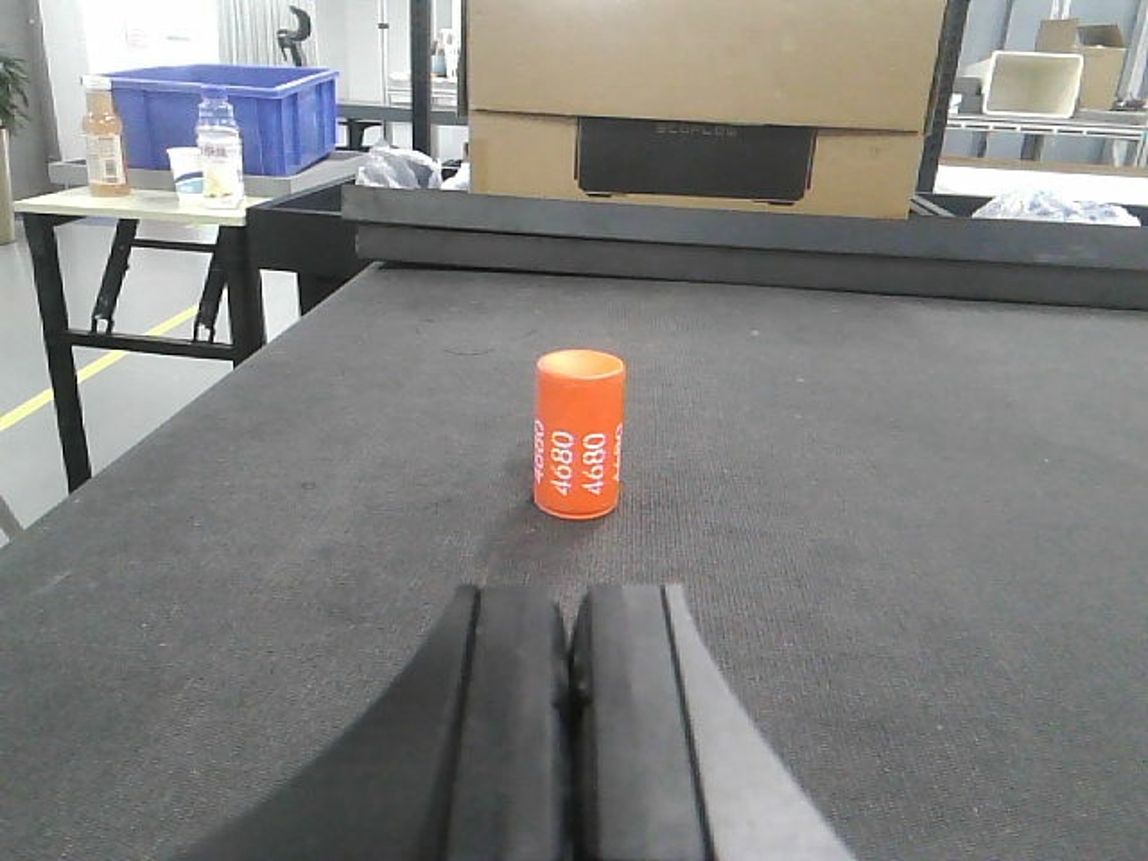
Input: Tell me the distance from the camera to the blue bin. I need it in m.
Output: Approx. 1.53 m
Input: Figure out the length of the orange can. I need it in m.
Output: Approx. 0.09 m
Input: Can I get the width of the orange can? I need it in m.
Output: Approx. 0.04 m
Input: Which is more close to camera, the orange can or the side table?
Output: The orange can
